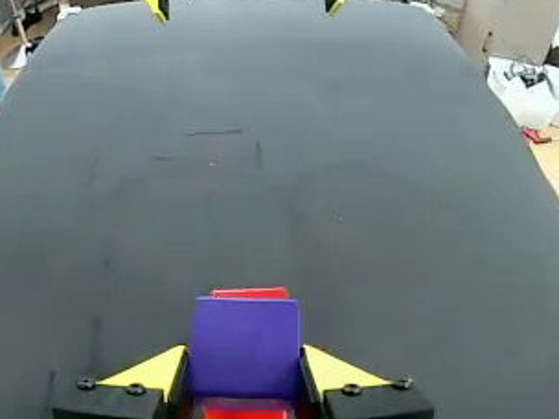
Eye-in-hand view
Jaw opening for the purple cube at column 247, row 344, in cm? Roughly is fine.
About 3 centimeters.
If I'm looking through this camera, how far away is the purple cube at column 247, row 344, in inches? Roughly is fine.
About 4 inches.
